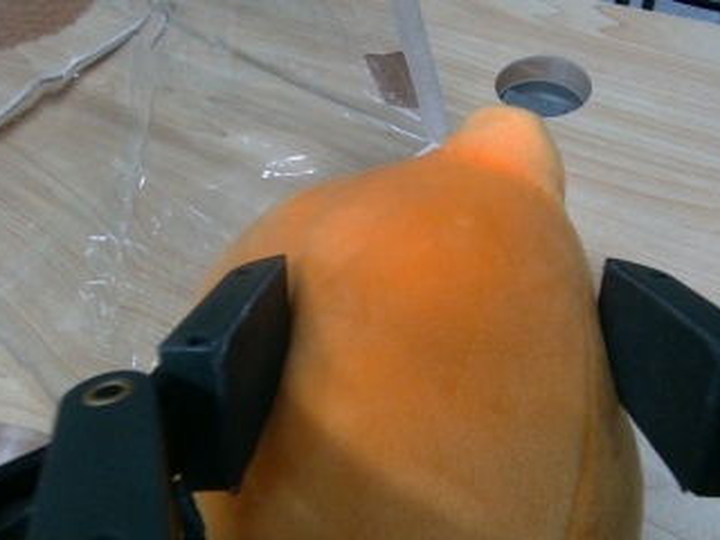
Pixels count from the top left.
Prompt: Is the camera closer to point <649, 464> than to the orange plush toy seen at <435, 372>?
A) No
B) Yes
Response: A)

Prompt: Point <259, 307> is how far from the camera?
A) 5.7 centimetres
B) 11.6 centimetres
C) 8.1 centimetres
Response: C)

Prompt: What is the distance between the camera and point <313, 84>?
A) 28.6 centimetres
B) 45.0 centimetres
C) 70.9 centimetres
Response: A)

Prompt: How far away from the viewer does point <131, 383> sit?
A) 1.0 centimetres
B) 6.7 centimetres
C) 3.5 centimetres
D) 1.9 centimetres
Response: B)

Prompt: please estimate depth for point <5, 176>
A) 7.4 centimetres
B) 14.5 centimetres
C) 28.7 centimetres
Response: C)

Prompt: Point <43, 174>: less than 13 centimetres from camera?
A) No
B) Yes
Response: A)

